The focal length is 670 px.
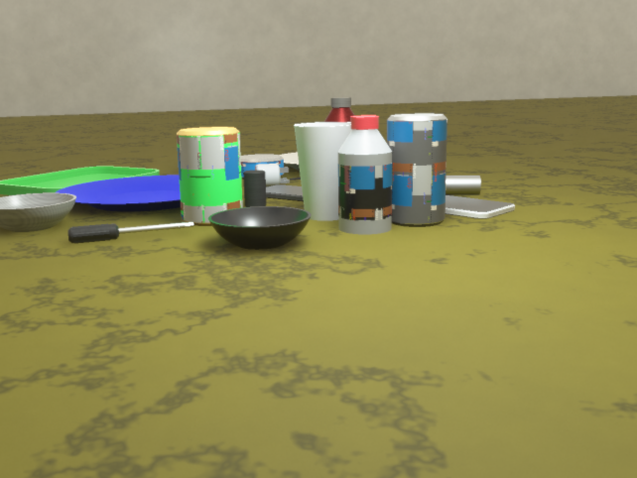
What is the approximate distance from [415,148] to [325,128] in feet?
0.343

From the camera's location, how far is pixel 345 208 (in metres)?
0.730

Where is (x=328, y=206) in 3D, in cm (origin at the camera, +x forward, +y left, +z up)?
(79.4, -1.2, 3.8)

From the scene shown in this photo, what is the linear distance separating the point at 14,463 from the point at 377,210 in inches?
19.13

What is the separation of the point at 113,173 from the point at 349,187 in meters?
0.653

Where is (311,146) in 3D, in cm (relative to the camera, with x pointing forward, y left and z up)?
(77.5, 0.9, 10.7)

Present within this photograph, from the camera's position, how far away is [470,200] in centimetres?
86.3

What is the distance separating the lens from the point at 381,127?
7.368 feet

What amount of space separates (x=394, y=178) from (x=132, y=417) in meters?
0.478

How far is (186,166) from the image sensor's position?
0.769 m

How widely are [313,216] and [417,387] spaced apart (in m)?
0.451

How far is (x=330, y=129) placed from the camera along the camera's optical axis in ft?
2.510

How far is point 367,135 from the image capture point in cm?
71.4

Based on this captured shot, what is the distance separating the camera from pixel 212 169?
30.05 inches

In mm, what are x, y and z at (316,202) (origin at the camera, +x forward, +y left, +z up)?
(796, 3, 43)

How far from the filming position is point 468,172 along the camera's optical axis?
1175mm

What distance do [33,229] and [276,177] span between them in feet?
1.279

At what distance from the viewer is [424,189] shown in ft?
2.439
